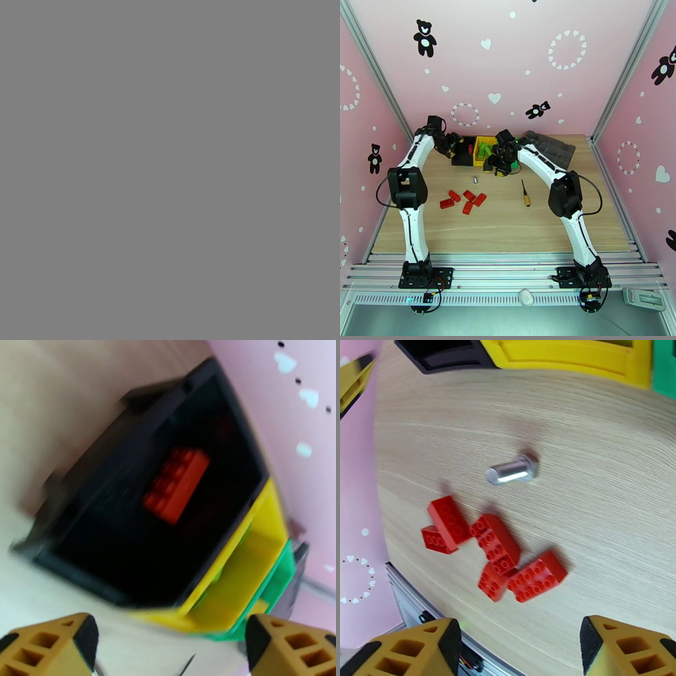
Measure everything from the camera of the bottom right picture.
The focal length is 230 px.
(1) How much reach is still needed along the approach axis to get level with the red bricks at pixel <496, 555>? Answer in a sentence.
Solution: The approach-axis offset between the TCP and the red bricks at pixel <496, 555> is 14.0 centimetres.
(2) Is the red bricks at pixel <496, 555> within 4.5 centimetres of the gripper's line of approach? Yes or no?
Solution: no
